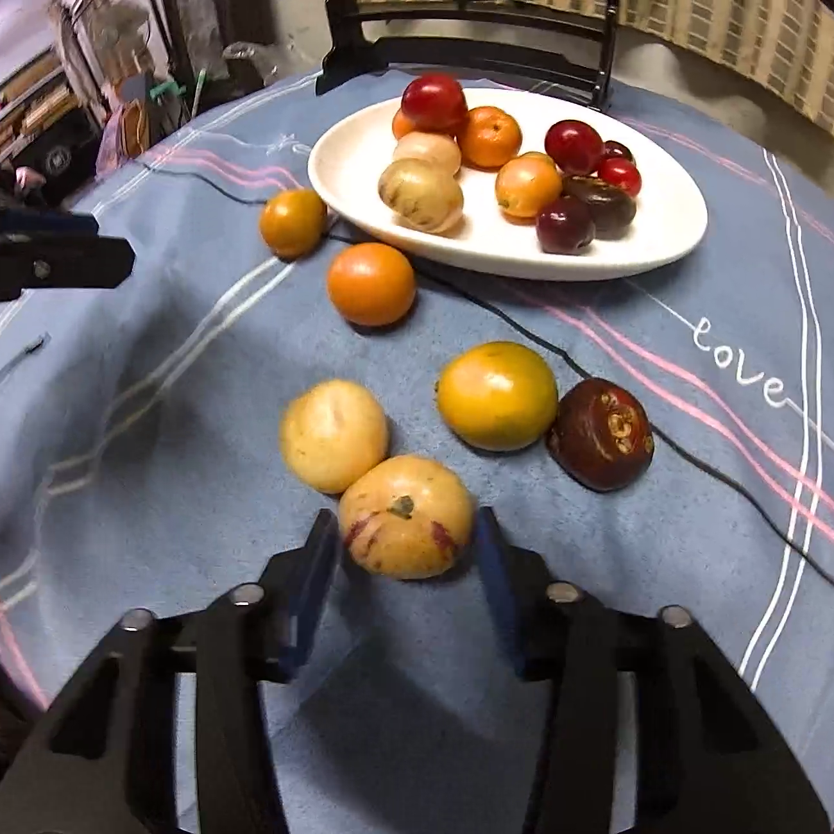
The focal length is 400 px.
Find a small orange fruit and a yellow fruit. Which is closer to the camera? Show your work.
Small orange fruit: at (371, 282), depth ≈ 15.3 cm
Yellow fruit: at (499, 392), depth ≈ 12.1 cm
Comparison: 12.1 < 15.3
Answer: yellow fruit
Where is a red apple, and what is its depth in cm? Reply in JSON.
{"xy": [573, 143], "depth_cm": 17.7}
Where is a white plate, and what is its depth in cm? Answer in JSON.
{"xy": [353, 151], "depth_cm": 23.1}
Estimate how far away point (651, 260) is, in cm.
13.8
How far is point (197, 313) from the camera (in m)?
0.193
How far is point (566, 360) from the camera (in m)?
0.157
